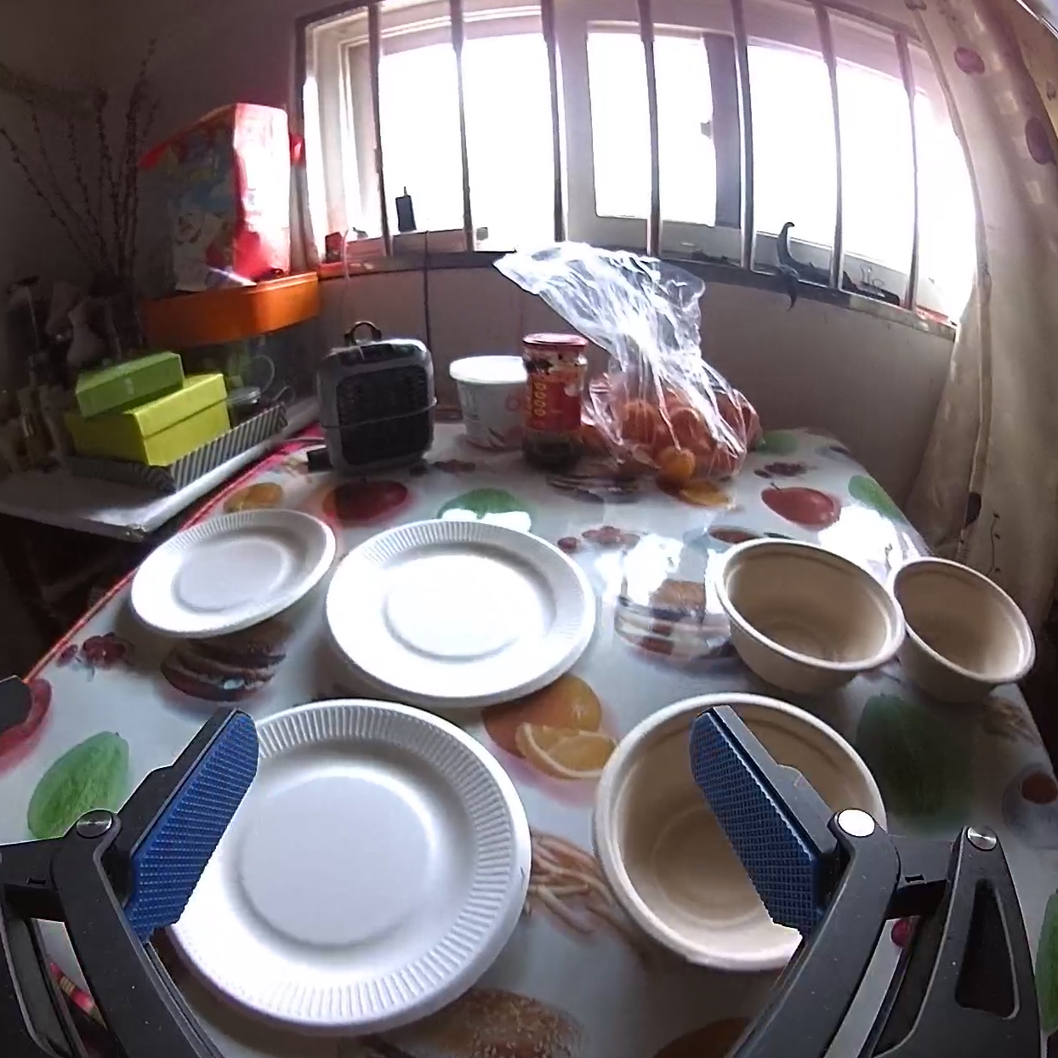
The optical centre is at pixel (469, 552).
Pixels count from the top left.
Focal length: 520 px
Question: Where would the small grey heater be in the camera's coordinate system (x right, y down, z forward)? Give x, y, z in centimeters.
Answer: [-9.1, -15.5, 49.7]

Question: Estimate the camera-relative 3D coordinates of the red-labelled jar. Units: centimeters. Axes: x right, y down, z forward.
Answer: [8.2, -15.8, 49.6]

